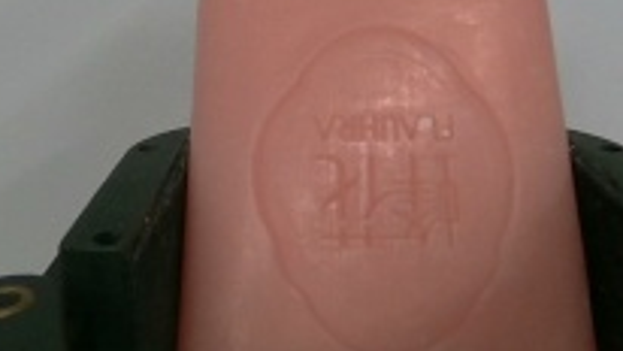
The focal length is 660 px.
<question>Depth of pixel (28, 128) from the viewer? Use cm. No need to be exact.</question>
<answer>It's about 14 centimeters away.</answer>
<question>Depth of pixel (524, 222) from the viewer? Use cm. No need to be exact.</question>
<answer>It's about 8 centimeters away.</answer>
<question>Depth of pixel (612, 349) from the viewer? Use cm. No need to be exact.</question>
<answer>It's about 8 centimeters away.</answer>
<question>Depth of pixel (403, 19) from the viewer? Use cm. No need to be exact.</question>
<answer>It's about 9 centimeters away.</answer>
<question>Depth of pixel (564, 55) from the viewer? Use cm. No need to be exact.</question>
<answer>It's about 15 centimeters away.</answer>
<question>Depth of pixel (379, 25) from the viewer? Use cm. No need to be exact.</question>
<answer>It's about 9 centimeters away.</answer>
